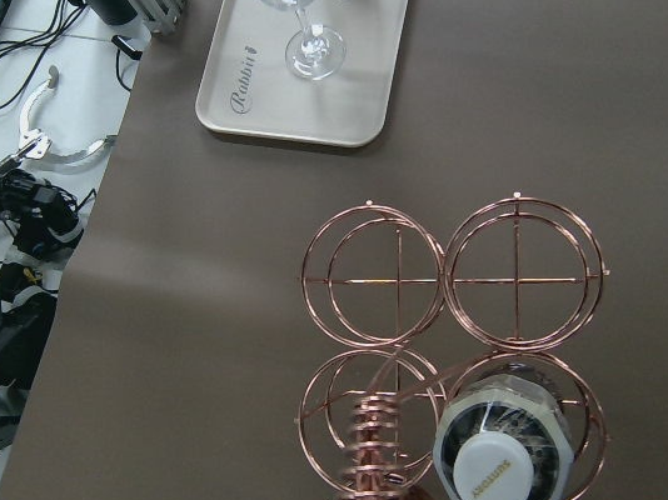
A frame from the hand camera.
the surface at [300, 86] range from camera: 0.659 metres
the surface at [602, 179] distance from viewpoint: 0.571 metres
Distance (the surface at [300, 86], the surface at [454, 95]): 0.171 metres
